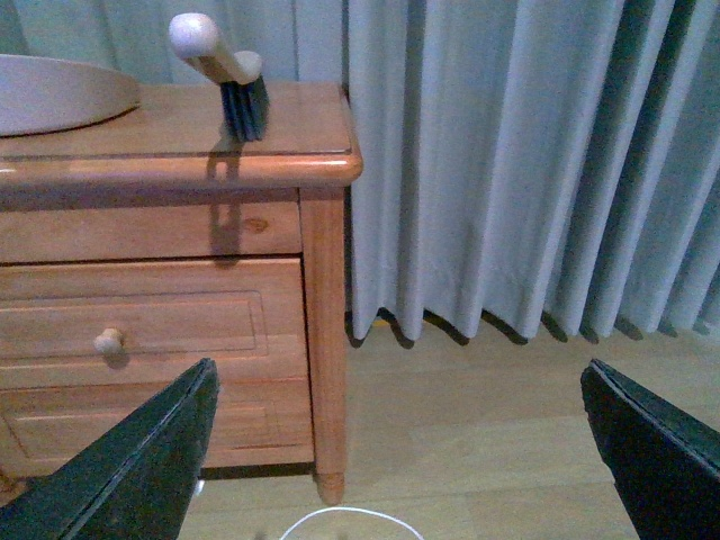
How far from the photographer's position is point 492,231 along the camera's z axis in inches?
31.83

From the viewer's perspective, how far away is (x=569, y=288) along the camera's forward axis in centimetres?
87.2

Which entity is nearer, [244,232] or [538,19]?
[244,232]

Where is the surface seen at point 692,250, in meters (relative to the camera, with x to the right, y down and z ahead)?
(0.642, -0.048, 0.858)

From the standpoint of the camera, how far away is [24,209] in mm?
380

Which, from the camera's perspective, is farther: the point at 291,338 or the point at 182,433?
the point at 291,338

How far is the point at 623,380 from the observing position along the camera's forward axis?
0.09m

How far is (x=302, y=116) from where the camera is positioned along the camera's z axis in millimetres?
482

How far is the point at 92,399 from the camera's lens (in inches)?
19.31

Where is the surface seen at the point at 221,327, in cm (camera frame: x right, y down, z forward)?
(-14.1, 5.3, 45.3)

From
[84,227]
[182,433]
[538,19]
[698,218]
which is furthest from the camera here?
[698,218]

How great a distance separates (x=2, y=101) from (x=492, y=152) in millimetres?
622

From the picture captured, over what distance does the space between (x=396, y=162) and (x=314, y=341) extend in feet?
1.34

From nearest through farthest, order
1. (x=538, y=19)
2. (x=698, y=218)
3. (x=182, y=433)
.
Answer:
(x=182, y=433) → (x=538, y=19) → (x=698, y=218)

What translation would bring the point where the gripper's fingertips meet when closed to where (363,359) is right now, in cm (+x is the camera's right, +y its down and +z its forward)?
(-0.1, 15.4, 84.3)

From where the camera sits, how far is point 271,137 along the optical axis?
16.15 inches

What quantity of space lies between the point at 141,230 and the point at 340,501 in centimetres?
47.4

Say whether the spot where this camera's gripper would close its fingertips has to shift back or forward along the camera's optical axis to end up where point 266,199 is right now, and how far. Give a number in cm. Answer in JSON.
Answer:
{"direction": "forward", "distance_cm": 29.2}

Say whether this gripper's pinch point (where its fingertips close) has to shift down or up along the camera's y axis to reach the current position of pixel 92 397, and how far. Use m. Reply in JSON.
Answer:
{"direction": "down", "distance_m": 0.112}

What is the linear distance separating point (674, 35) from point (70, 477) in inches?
33.61

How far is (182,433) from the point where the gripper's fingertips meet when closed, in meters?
0.04

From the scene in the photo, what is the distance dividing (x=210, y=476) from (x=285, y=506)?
0.432 feet

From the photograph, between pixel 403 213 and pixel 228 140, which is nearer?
pixel 228 140

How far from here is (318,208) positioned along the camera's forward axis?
399 millimetres

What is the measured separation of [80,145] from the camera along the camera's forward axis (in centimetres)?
38.7

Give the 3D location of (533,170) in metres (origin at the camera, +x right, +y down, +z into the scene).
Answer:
(0.300, -0.182, 0.772)
